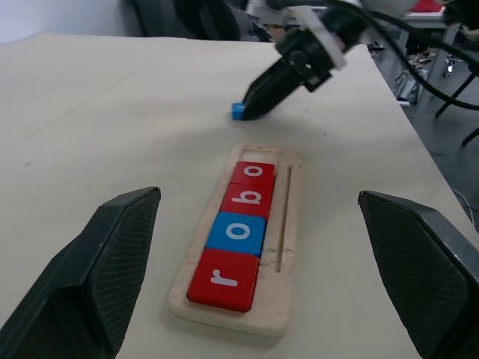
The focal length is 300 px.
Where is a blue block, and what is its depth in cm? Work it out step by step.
Location: (235, 232)
Edge pixels: (212, 228), (262, 237)
Size in pixels = sqrt((262 - 212)^2 + (237 - 228)^2) = 51 px
True size: about 2.9 cm
Distance = focal length * true size / size in pixels = 300 * 2.9 / 51 = 17.1 cm
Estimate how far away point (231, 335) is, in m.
0.131
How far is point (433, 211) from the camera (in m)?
0.073
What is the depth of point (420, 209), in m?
0.073
